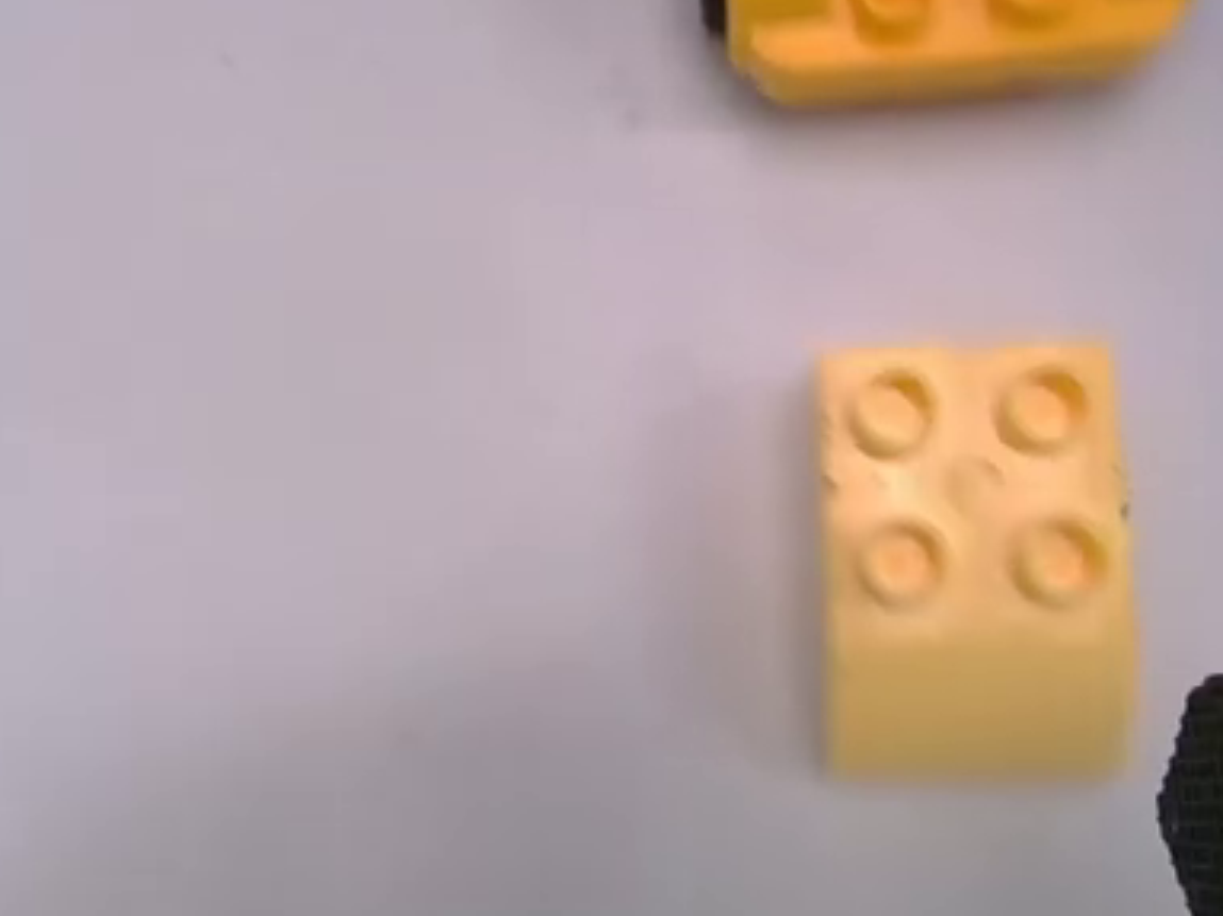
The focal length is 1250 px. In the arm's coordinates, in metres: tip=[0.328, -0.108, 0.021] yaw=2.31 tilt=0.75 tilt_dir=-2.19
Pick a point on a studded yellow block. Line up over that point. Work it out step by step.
Studded yellow block: pixel (975, 496)
Where the gripper would land: (664, 717)
Gap right in the image ≈ 0.036 m
Gap up in the image ≈ 0.024 m
Image right, in the arm's axes = (cos(yaw), sin(yaw)) = (cos(2.31), sin(2.31)) = (-0.674, 0.739)
Image up, in the arm's axes = (-sin(yaw), cos(yaw)) = (-0.739, -0.674)
Move = gap right × image right + gap up × image up = 0.036 × (-0.674, 0.739) + 0.024 × (-0.739, -0.674) = (-0.042, 0.010) m
Target = tip + move = (0.328, -0.108) + (-0.042, 0.010) = (0.286, -0.098) m
Distance to move = √((-0.042)² + 0.010²) = 0.043 m
Lined up before the move (within 0.02 m)? 0.043 ≥ 0.02, so no
